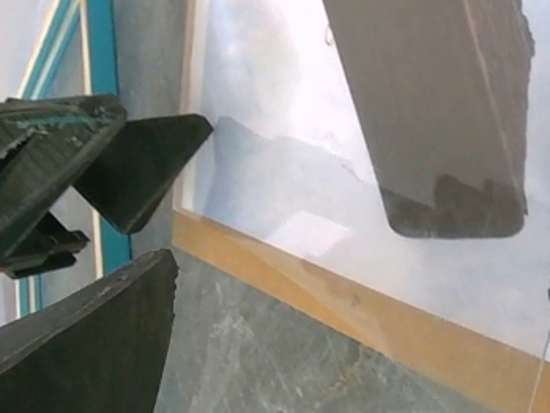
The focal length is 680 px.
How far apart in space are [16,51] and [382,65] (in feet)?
2.16

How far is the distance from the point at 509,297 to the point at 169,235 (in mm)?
282

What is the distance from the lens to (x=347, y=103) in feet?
0.84

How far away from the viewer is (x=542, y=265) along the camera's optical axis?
0.565ft

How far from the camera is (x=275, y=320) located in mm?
311

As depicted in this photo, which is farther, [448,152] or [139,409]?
[448,152]

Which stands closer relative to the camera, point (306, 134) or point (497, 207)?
point (497, 207)

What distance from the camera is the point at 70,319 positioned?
0.346ft

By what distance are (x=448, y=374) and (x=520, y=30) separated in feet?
0.34

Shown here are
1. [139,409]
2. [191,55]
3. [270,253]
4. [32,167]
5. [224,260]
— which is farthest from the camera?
[191,55]

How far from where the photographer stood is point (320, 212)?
0.27 meters

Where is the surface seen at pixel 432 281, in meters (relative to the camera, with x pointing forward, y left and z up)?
(0.211, -0.050, -0.024)

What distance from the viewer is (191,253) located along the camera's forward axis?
0.39 m

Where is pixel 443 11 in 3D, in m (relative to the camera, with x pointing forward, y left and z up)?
(0.209, -0.054, 0.062)

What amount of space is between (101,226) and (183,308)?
0.12 m

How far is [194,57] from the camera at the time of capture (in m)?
0.39

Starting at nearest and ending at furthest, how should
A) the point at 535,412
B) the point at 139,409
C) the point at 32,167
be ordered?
the point at 139,409, the point at 535,412, the point at 32,167

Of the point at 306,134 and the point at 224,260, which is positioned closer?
the point at 306,134

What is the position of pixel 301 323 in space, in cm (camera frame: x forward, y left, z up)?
(29.1, -1.2, -4.9)

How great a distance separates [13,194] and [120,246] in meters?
0.22

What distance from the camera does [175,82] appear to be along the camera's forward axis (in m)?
0.43

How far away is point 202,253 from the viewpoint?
377 millimetres

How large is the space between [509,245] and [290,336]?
0.452 ft
